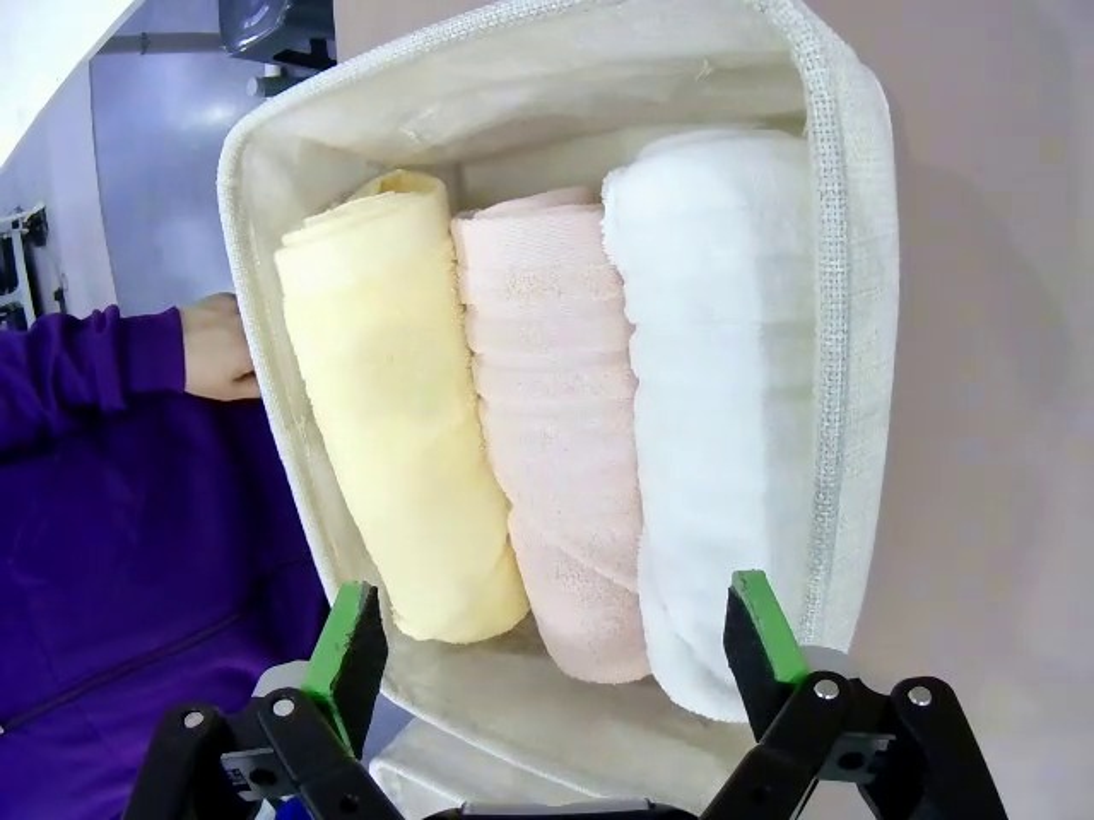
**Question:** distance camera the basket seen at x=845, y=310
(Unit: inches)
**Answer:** About 4.6 inches.

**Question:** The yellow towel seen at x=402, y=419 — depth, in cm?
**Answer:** About 23.9 centimeters.

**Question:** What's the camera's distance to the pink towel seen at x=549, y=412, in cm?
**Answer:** About 22.9 centimeters.

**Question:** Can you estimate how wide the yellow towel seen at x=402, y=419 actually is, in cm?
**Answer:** About 6.7 centimeters.

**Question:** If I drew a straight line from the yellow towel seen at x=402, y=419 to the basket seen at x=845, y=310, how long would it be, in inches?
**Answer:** About 6.8 inches.

